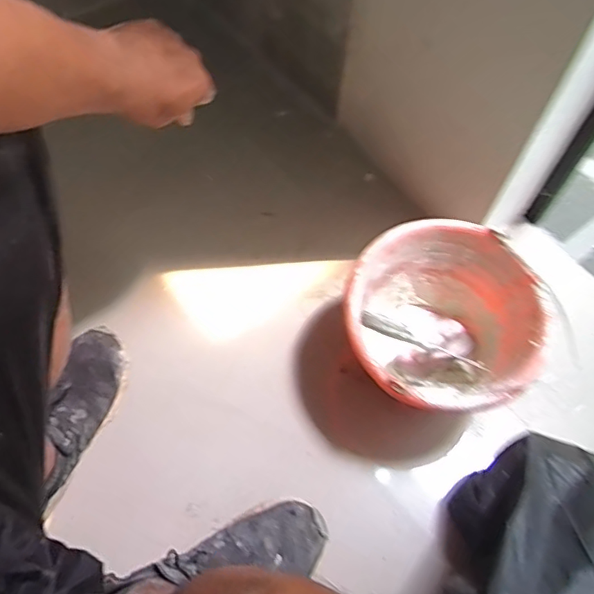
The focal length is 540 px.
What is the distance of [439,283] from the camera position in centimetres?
75.6

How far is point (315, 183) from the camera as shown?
91.4 centimetres

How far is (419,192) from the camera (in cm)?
82.9

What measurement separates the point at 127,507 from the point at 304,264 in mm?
422

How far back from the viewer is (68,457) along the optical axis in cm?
62.4

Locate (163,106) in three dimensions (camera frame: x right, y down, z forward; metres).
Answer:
(-0.121, -0.173, 0.488)

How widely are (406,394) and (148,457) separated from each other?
35.6 centimetres

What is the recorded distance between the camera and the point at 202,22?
108.9 cm

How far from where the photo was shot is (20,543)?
1.237ft

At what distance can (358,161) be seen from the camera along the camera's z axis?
947 mm

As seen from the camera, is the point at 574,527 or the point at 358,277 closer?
the point at 574,527

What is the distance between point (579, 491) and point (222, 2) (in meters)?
1.03

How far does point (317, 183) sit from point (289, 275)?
0.19 m

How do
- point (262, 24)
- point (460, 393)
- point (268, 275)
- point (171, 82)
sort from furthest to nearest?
point (262, 24) > point (268, 275) > point (460, 393) > point (171, 82)

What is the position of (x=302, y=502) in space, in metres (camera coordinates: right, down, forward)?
(0.007, 0.243, 0.635)

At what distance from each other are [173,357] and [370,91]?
49.7cm

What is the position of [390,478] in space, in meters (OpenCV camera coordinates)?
(0.121, 0.236, 0.696)

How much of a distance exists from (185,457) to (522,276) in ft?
1.60

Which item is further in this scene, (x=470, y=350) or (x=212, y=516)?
(x=470, y=350)

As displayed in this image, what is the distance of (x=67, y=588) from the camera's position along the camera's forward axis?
0.40 m

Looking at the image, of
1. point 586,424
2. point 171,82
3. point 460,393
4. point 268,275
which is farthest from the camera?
point 268,275

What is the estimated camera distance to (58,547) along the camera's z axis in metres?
0.42

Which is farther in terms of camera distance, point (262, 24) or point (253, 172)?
point (262, 24)
